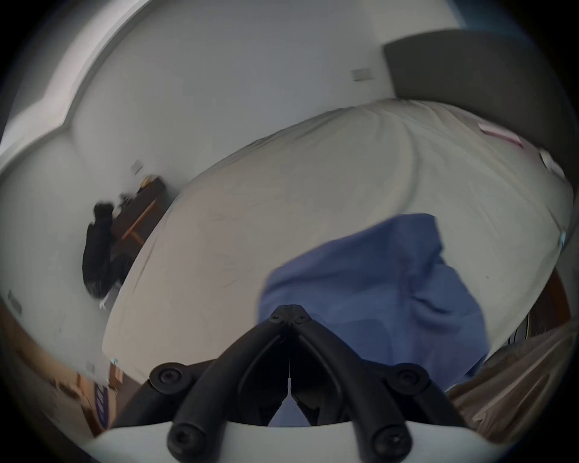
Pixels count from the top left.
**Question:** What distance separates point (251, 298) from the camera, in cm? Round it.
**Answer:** Around 25 cm

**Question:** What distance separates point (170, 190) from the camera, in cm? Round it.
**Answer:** Around 143 cm

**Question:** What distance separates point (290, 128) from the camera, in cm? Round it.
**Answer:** Around 110 cm

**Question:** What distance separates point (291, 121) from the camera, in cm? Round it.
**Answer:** Around 116 cm

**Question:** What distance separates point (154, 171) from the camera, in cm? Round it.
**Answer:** Around 126 cm

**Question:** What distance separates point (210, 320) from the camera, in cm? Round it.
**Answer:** Around 25 cm

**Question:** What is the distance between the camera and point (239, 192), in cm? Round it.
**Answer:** Around 58 cm

